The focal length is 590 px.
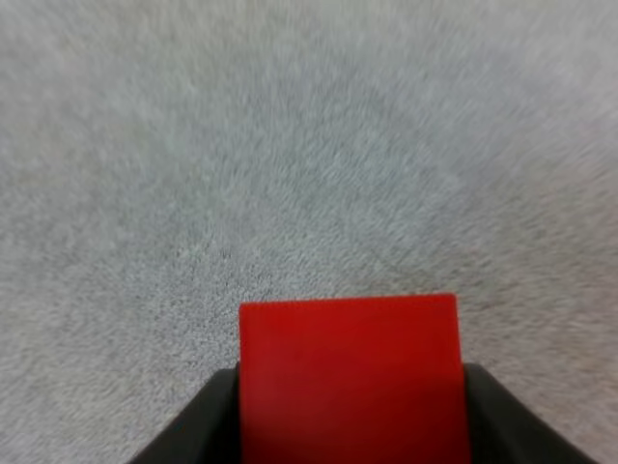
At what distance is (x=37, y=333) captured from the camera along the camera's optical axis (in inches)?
9.88

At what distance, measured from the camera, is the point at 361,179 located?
0.878ft

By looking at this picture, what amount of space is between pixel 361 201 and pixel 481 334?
0.254ft

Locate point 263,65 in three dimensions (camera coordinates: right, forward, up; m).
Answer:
(-0.025, 0.283, 0.084)

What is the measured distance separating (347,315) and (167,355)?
160 millimetres

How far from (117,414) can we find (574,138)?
23.3cm

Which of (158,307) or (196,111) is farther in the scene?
(196,111)

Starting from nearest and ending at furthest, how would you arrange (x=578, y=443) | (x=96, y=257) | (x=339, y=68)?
(x=578, y=443) → (x=96, y=257) → (x=339, y=68)

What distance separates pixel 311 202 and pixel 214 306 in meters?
0.063

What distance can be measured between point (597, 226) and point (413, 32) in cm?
12.4

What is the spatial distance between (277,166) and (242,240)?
38 millimetres

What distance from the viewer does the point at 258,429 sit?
10.3cm

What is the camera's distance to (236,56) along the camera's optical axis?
0.933ft

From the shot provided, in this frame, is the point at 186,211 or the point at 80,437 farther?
the point at 186,211

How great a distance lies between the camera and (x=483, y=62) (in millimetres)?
282

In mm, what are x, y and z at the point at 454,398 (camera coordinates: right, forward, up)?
(25, 105, -28)

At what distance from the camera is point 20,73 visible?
282 mm

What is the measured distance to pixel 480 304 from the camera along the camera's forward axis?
252 mm

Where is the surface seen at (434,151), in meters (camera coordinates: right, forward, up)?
(0.054, 0.271, 0.041)

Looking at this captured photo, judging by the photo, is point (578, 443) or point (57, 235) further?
point (57, 235)

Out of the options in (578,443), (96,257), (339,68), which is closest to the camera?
(578,443)

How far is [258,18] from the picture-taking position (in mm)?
289

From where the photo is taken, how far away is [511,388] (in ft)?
0.800
